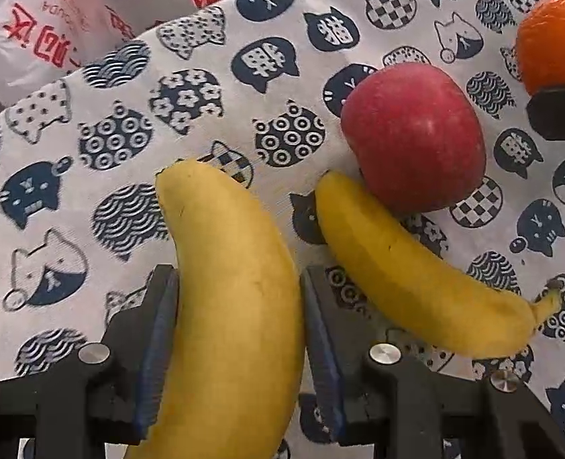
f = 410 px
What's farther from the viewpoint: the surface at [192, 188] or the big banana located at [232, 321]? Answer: the surface at [192, 188]
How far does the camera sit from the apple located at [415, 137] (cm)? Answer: about 16.7 cm
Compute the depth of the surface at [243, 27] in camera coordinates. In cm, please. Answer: about 22.8 cm
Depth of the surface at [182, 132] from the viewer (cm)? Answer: about 21.1 cm
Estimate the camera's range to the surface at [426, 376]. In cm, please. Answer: about 7.6 cm
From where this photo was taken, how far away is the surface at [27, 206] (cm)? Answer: about 19.0 cm
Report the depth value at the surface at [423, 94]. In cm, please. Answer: about 16.8 cm
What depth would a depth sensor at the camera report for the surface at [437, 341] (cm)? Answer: about 17.4 cm
